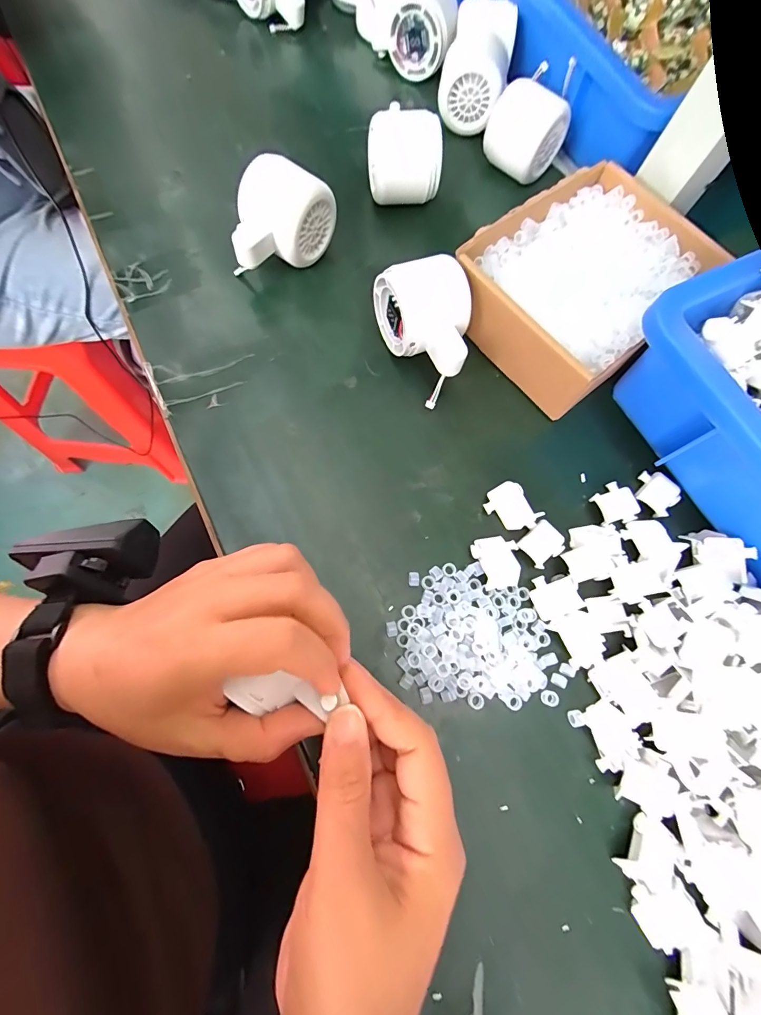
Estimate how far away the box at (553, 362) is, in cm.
31.1
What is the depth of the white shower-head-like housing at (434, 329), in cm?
29.0
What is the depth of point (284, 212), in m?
0.28
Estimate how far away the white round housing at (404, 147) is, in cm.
33.8
